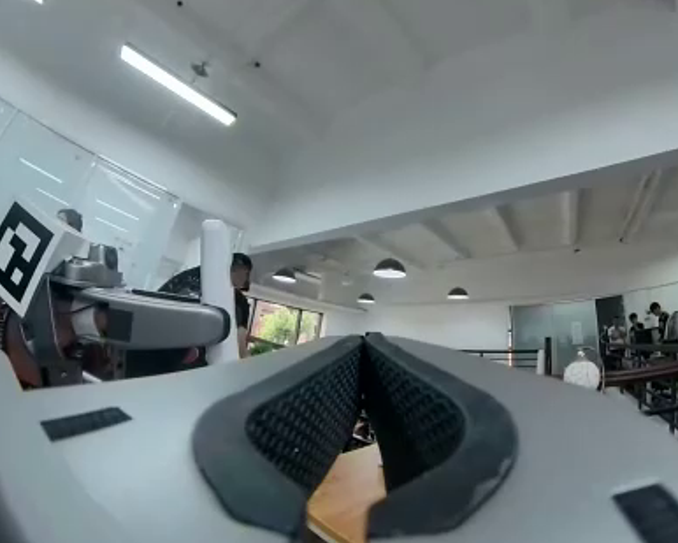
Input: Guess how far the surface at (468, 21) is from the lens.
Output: Its depth is about 1.546 metres.
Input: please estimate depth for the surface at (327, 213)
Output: 2.780 metres or so.
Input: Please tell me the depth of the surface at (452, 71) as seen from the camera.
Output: The surface at (452, 71) sits about 1.987 metres away.
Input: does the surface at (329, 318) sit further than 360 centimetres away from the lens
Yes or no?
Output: yes
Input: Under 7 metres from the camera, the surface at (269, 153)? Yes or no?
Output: yes
